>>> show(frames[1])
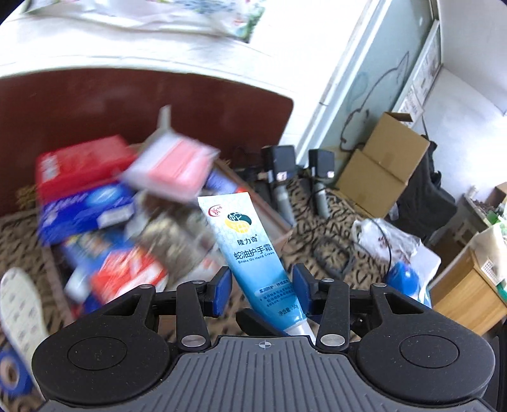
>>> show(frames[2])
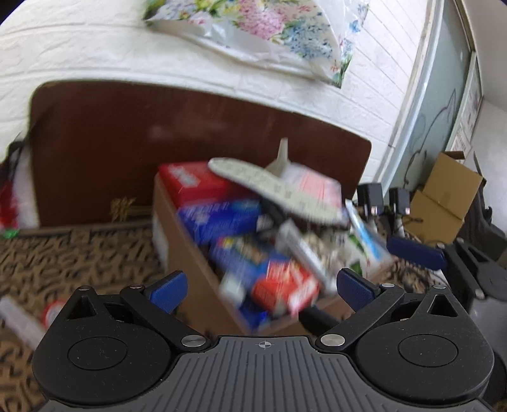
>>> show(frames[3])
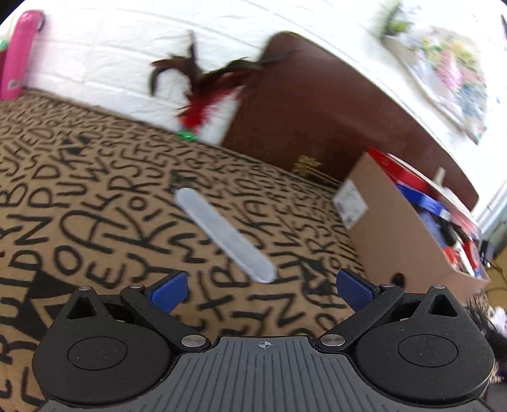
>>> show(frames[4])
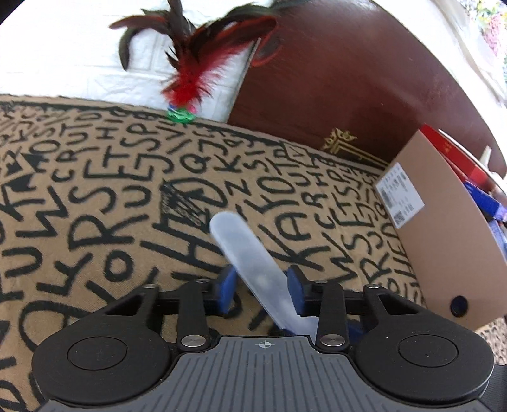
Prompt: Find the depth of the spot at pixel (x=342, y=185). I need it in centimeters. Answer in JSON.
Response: {"estimate_cm": 30.2}

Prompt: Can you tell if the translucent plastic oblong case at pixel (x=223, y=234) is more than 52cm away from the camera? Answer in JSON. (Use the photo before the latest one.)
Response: {"estimate": false}

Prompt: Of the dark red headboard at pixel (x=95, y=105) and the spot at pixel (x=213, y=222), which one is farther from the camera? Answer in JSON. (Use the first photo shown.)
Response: {"estimate": "dark red headboard at pixel (x=95, y=105)"}

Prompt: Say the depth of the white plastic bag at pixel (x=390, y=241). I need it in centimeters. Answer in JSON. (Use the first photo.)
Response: {"estimate_cm": 54.1}

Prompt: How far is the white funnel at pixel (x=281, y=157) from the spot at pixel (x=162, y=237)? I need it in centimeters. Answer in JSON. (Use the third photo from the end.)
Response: {"estimate_cm": 23.5}

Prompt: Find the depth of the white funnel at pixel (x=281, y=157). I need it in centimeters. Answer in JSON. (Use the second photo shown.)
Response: {"estimate_cm": 39.9}

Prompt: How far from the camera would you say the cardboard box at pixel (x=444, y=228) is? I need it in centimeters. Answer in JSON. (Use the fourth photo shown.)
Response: {"estimate_cm": 22.2}

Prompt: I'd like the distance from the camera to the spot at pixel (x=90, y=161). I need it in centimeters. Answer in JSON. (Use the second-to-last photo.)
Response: {"estimate_cm": 22.9}

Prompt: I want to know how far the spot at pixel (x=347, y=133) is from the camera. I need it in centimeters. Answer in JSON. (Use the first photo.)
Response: {"estimate_cm": 111.3}

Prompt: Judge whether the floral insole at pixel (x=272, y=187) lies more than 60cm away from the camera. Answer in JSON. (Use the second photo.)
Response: {"estimate": false}

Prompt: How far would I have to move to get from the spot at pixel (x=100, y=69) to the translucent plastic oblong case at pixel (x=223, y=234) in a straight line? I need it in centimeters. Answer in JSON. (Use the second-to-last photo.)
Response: {"estimate_cm": 40.4}

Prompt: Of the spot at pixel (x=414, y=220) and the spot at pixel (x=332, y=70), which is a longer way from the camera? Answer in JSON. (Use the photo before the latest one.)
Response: {"estimate": "spot at pixel (x=332, y=70)"}

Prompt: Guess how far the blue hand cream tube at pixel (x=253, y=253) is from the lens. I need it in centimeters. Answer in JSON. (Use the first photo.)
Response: {"estimate_cm": 14.8}

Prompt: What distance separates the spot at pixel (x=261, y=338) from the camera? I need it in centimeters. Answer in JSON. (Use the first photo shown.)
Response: {"estimate_cm": 6.2}

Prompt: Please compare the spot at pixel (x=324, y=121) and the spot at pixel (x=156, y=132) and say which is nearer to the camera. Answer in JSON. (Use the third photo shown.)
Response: {"estimate": "spot at pixel (x=156, y=132)"}

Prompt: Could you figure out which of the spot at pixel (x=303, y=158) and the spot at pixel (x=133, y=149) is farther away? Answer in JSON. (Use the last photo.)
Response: {"estimate": "spot at pixel (x=303, y=158)"}

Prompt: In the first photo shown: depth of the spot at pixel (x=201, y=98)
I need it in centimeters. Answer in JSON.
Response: {"estimate_cm": 43.9}

